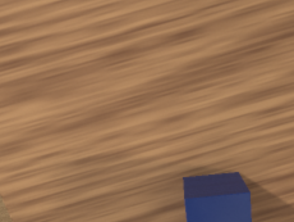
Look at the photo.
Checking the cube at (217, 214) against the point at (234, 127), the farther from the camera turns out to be the point at (234, 127).
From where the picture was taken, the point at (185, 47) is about 20 cm away.
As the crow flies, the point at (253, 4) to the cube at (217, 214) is 12 cm.
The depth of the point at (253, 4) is 20 cm.
